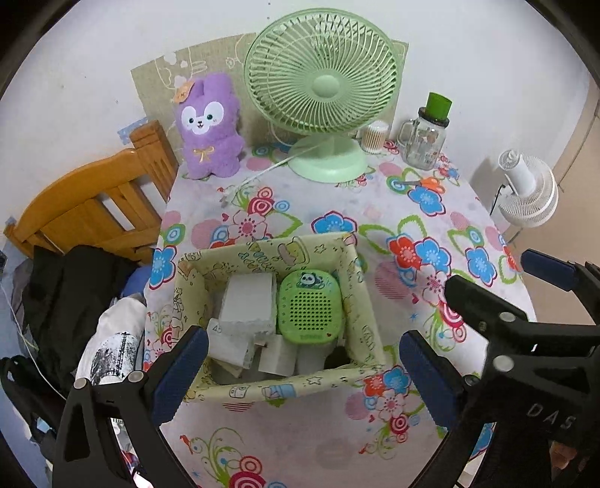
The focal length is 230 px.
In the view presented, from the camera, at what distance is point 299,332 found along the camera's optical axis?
0.799 ft

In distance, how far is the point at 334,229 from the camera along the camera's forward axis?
0.374m

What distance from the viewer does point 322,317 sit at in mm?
253

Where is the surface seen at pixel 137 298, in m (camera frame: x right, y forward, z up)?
(-0.454, 0.514, -0.100)

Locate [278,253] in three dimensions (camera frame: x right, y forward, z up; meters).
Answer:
(-0.027, 0.258, 0.010)

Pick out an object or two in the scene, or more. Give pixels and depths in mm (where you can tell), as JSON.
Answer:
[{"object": "white fan", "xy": [528, 192]}, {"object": "glass jar", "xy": [425, 141]}, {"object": "green fan", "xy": [322, 94], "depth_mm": 239}, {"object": "green speaker", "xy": [309, 308], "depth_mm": 260}, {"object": "wooden chair", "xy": [86, 210]}, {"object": "purple plush toy", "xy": [209, 128], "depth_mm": 358}]

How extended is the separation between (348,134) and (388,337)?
487 mm

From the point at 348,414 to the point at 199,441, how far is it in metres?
0.201

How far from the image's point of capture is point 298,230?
1.218 feet

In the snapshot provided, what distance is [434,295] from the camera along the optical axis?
314 mm

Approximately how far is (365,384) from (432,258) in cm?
23.3

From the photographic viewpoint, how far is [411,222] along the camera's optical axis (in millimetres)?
383

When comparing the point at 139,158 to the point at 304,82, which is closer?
the point at 304,82

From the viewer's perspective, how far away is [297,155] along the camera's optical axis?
446mm

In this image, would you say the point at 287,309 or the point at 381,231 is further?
the point at 381,231

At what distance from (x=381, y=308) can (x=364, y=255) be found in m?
0.088

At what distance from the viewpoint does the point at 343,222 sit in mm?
381

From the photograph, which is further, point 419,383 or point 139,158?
point 139,158
